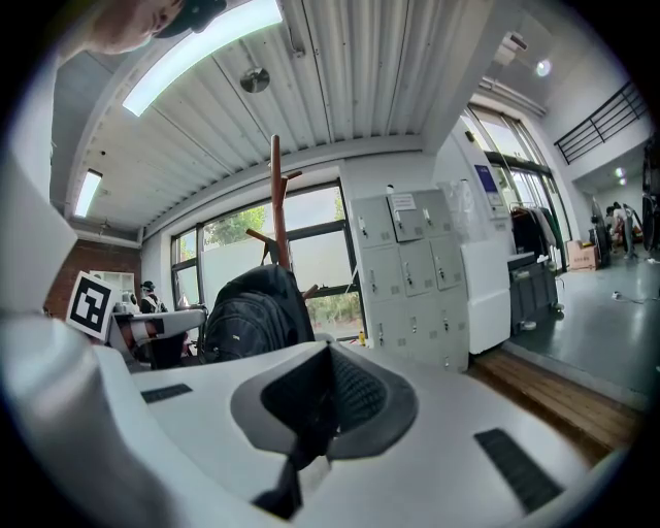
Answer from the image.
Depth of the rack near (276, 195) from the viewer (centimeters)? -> 42.1 centimeters.
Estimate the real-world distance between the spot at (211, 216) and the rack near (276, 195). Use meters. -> 2.744 meters.
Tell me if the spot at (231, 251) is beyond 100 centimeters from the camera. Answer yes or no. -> Yes.
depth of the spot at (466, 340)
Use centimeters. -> 107.8 centimeters.
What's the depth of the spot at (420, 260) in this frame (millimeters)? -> 1181 millimeters.
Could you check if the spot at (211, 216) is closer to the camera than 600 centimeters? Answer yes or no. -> Yes.
